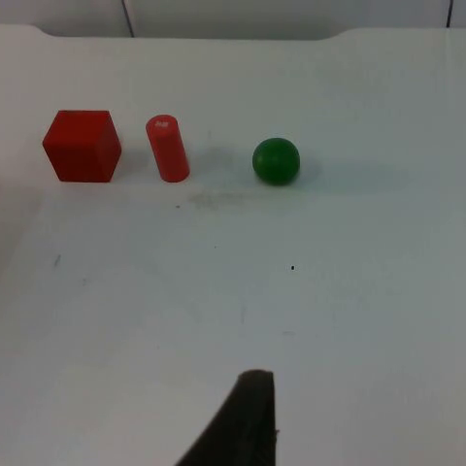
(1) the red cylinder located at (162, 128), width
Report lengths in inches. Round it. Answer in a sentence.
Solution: For the red cylinder located at (162, 128), the width is 1in.
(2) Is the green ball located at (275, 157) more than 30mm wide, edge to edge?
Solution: Yes
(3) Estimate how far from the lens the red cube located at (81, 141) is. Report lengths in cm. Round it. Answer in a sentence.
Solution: In this image, the depth of the red cube located at (81, 141) is roughly 54cm.
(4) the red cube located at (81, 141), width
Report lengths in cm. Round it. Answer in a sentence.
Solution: The red cube located at (81, 141) has a width of 7cm.
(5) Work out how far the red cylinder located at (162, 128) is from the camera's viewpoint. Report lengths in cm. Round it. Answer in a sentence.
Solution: The red cylinder located at (162, 128) is at a depth of 53cm.
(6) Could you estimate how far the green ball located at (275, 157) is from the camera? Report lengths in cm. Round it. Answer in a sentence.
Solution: Relative to the camera, the green ball located at (275, 157) sits at a depth of 54cm.
